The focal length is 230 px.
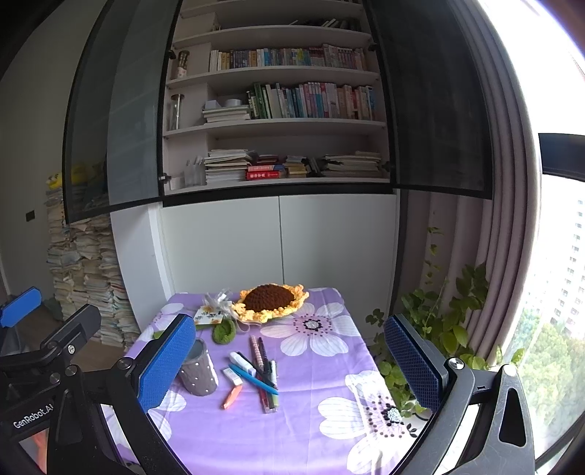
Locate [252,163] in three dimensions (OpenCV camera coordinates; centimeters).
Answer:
(-16.9, -37.3, 92.3)

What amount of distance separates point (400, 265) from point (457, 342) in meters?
0.551

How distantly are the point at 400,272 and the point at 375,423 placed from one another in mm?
890

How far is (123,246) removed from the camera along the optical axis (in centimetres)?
81.2

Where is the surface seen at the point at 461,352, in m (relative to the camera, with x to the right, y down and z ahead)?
(0.571, 0.343, 0.534)

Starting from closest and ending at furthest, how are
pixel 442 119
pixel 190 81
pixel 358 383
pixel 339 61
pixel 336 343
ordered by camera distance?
pixel 358 383 → pixel 336 343 → pixel 442 119 → pixel 190 81 → pixel 339 61

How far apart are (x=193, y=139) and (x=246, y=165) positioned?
0.952ft

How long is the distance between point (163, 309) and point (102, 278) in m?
0.716

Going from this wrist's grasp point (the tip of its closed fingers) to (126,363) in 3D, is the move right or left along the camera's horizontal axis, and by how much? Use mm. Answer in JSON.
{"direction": "left", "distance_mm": 66}

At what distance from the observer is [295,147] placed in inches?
44.39

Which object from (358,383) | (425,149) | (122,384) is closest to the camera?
(122,384)

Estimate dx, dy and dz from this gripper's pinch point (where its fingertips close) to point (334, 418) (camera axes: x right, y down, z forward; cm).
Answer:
(7.2, 24.5, 16.3)

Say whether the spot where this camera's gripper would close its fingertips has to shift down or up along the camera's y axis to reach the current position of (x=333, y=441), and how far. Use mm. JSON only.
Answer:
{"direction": "down", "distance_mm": 258}

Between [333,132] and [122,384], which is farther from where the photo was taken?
[333,132]

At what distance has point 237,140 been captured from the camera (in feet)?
3.566

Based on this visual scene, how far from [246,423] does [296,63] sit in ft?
4.463

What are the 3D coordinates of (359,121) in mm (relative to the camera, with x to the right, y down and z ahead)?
(303, -562, 842)

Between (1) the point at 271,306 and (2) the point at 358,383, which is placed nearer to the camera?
(2) the point at 358,383

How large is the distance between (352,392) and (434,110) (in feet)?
2.894

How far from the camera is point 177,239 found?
89.2 centimetres

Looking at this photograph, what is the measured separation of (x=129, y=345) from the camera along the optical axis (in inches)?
41.07

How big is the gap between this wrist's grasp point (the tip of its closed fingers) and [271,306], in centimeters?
44.2

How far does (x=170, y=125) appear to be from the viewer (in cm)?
79.9

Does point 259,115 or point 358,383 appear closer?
point 358,383

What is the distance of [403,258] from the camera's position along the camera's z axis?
1.021 meters

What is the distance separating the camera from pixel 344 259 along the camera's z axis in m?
0.984

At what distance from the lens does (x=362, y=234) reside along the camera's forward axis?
95.8 centimetres
